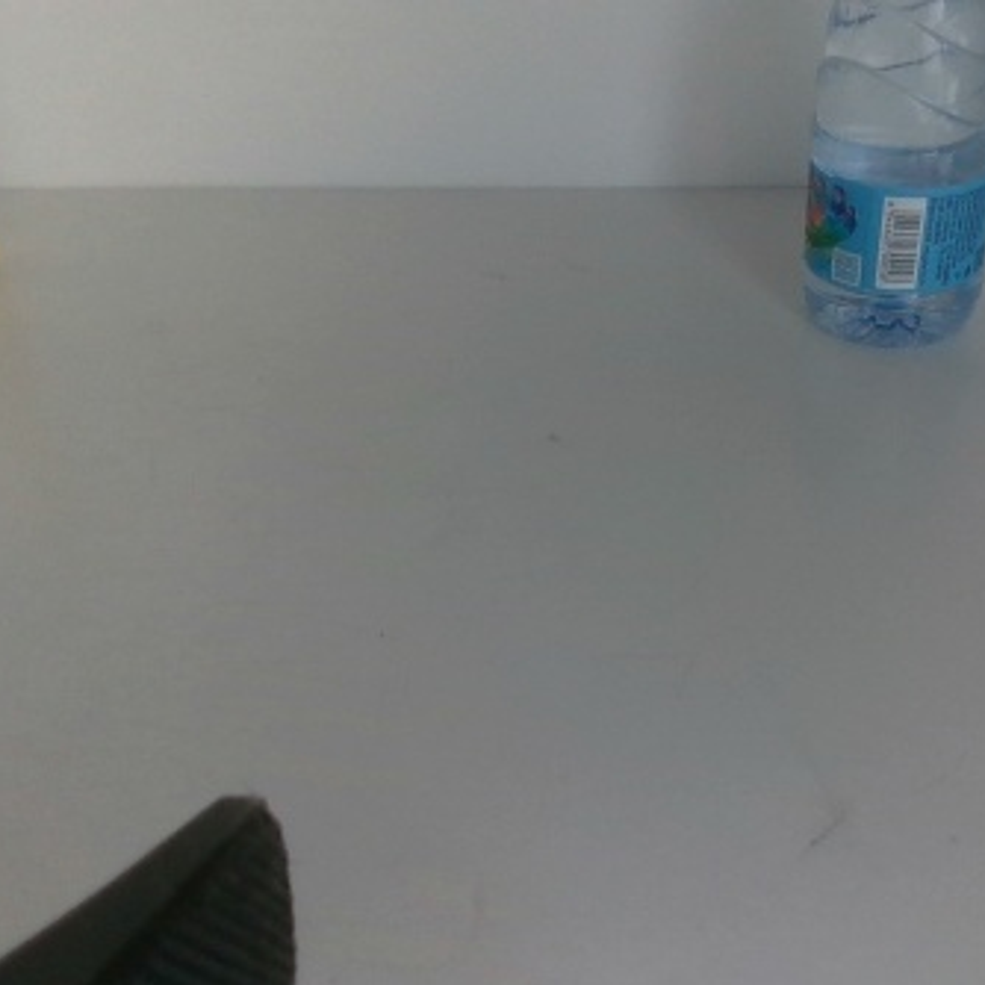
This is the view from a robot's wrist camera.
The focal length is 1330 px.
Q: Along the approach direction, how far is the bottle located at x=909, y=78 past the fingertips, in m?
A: 0.35 metres or so.
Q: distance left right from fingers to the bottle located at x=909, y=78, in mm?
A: Roughly 82 millimetres to the right for the bottle located at x=909, y=78.
